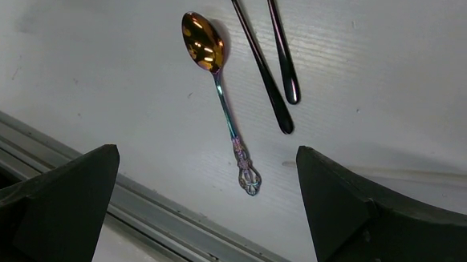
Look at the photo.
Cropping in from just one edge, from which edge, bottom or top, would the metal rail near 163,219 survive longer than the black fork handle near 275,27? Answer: top
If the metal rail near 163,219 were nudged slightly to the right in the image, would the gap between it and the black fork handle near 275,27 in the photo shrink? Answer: yes
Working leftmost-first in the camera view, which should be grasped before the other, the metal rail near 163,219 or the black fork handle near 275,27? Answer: the metal rail
